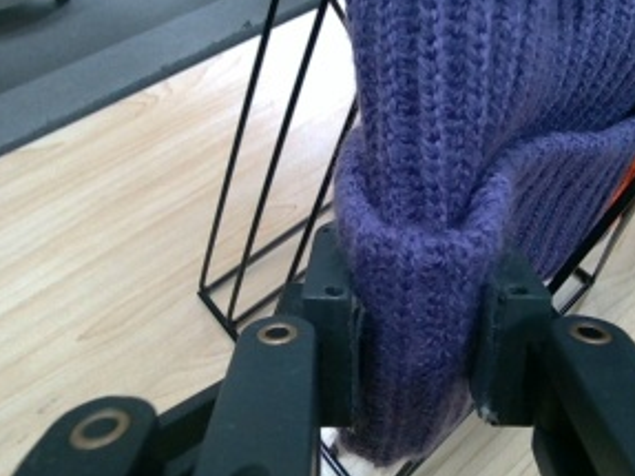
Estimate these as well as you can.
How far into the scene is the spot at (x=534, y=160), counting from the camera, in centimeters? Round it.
9 cm
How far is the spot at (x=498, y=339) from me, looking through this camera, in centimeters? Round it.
7 cm
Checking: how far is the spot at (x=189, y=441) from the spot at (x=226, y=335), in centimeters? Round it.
23 cm
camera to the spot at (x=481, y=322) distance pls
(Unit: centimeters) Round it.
8 cm
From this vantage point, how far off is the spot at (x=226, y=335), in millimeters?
290 mm
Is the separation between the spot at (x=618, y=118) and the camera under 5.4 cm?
no
